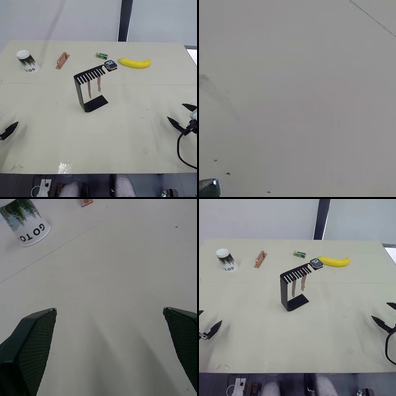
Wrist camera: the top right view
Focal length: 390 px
Operator: Which has the larger depth value, point (322,108) or point (229,158)? Reply in plain English.
Robot: When point (322,108) and point (229,158) are compared by camera distance, the farther is point (322,108).
Operator: Tell me the distance from the camera to point (206,159). No need to be exact. Reply in plain English.
Robot: The depth of point (206,159) is 15cm.
Operator: Report the depth value at point (354,164). No need to be exact. Reply in plain English.
Robot: The camera's distance to point (354,164) comes out to 18cm.
Operator: What's the z-distance of point (201,189) from the camera? No need to be exact. Reply in plain English.
Robot: Point (201,189) has a depth from the camera of 9cm.
Operator: How far away from the viewer does point (216,112) sit? No need to be exact. Reply in plain English.
Robot: Point (216,112) has a depth from the camera of 17cm.
Operator: In this image, is point (220,113) over 30cm away from the camera?
Robot: nope
Operator: Straight-line distance, point (220,113) to point (354,164)? No need to be exact. Reply in plain English.
Robot: The Euclidean distance from point (220,113) to point (354,164) measures 7cm.
